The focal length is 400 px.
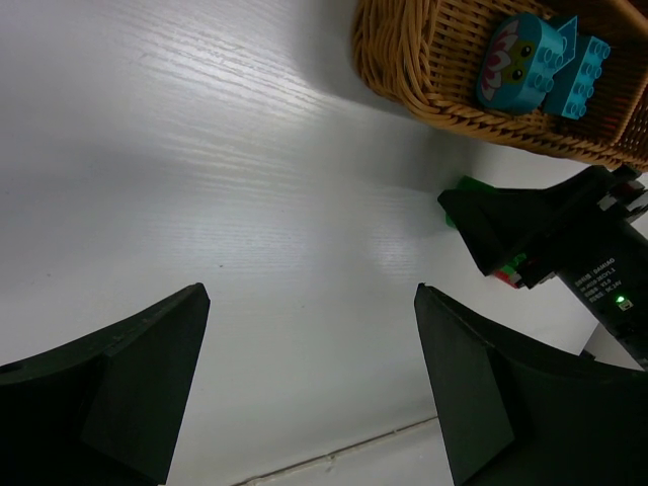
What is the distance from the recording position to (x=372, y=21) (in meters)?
0.217

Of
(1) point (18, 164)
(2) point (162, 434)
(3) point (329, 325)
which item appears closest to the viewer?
(2) point (162, 434)

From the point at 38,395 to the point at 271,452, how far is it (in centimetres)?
35.5

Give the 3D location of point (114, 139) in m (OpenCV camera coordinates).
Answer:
(-0.104, -0.051, 0.192)

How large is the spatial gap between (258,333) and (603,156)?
1.087 ft

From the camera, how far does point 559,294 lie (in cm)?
59.1

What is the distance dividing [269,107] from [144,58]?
0.069m

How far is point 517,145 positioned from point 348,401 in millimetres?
288

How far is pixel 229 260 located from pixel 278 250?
0.036 metres

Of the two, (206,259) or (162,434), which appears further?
(206,259)

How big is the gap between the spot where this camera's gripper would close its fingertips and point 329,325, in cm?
19.6

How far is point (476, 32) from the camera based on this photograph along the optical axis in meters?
0.276

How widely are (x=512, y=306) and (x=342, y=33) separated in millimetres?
425

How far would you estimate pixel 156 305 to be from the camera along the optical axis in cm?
12.0

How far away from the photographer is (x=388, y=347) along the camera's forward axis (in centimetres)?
40.2

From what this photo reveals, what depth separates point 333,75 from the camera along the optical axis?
9.43 inches

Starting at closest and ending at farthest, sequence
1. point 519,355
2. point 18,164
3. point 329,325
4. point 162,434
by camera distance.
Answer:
1. point 519,355
2. point 162,434
3. point 18,164
4. point 329,325

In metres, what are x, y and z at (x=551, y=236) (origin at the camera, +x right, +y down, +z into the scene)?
(0.152, -0.005, 0.269)

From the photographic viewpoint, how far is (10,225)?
184 millimetres

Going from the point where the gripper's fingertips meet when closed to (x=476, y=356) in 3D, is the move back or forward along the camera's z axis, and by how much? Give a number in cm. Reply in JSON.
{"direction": "back", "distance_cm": 5.9}

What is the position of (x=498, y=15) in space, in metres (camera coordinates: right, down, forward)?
(0.122, -0.163, 0.281)

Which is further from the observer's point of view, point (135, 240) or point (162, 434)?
point (135, 240)

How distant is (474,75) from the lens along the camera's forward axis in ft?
0.961

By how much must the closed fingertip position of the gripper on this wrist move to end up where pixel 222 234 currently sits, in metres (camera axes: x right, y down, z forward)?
(-0.059, -0.024, 0.097)

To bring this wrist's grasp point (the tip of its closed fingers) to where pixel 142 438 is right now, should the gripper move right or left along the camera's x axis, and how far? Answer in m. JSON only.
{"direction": "left", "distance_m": 0.040}

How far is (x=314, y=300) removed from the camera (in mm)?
315

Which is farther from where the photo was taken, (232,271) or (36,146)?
(232,271)
